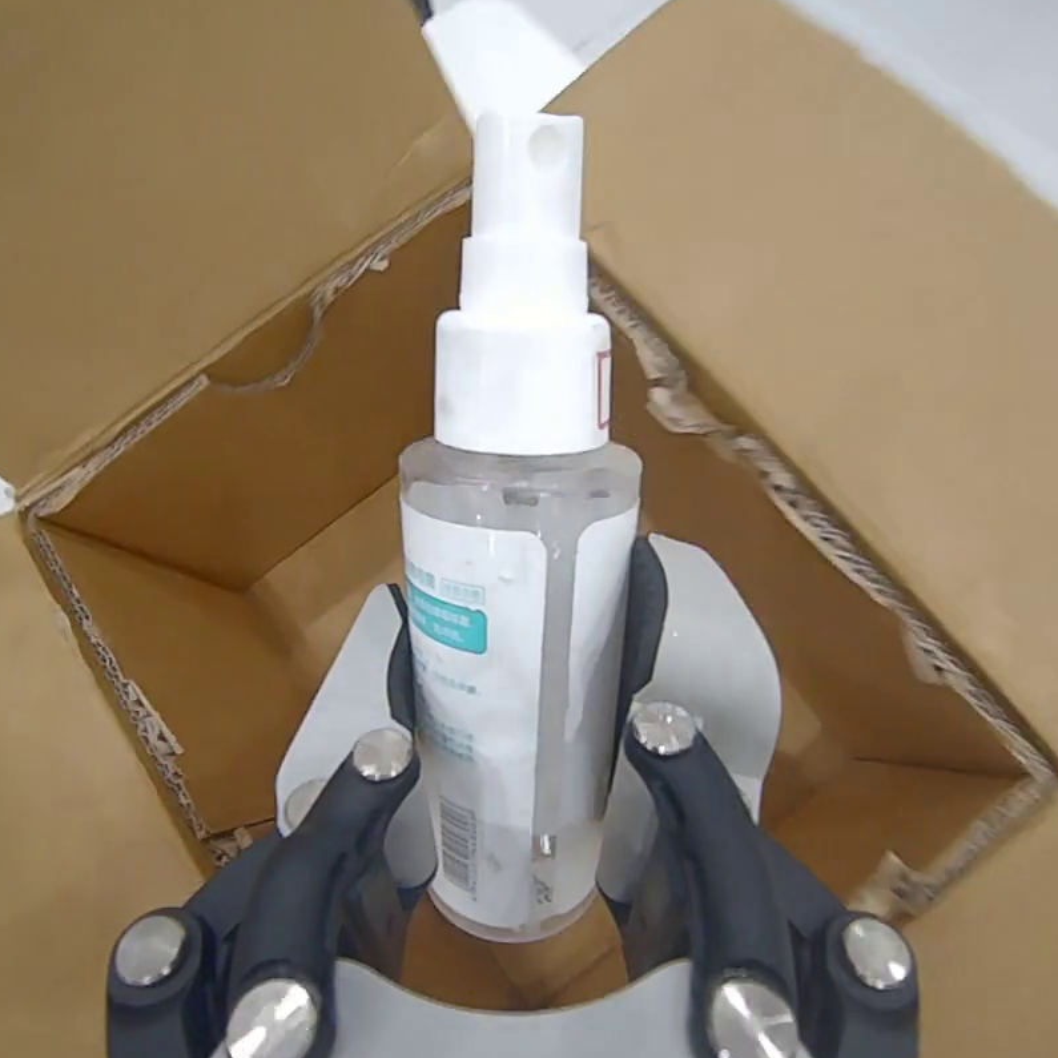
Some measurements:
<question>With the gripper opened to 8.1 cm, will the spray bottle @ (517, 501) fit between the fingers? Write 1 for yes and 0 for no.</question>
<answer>1</answer>
